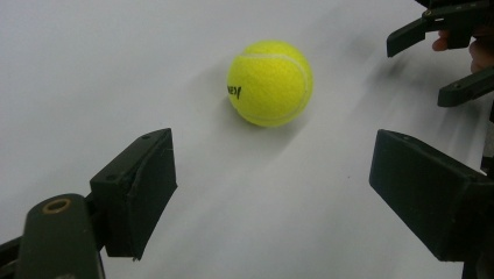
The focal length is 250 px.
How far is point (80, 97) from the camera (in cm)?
19.5
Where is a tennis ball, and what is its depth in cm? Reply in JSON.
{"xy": [269, 73], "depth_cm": 16.7}
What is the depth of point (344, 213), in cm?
20.1
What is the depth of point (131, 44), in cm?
23.0
